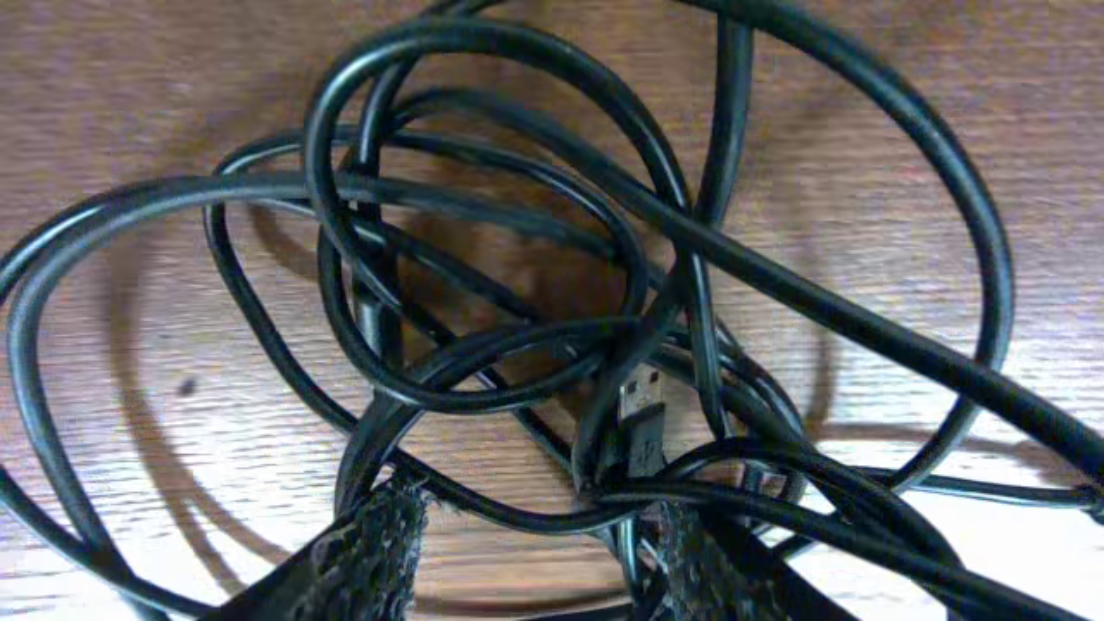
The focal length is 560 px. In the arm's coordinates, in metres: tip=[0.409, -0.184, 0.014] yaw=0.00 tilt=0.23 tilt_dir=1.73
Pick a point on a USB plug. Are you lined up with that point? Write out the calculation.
USB plug: pixel (640, 399)
Spot straight below the gripper: (552, 448)
Offset right in the picture ≈ 0.017 m
Offset up in the picture ≈ 0.013 m
Picture right, in the arm's axes = (cos(yaw), sin(yaw)) = (cos(0.00), sin(0.00)) = (1.000, 0.000)
Picture up, in the arm's axes = (-sin(yaw), cos(yaw)) = (0.000, 1.000)
Move = offset right × picture right + offset up × picture up = 0.017 × (1.000, 0.000) + 0.013 × (0.000, 1.000) = (0.017, 0.013) m
Target = tip + move = (0.409, -0.184) + (0.017, 0.013) = (0.426, -0.171) m
Length of the move = √(0.017² + 0.013²) = 0.021 m
Lined up (within 0.02 m)? 0.021 ≥ 0.02, so no
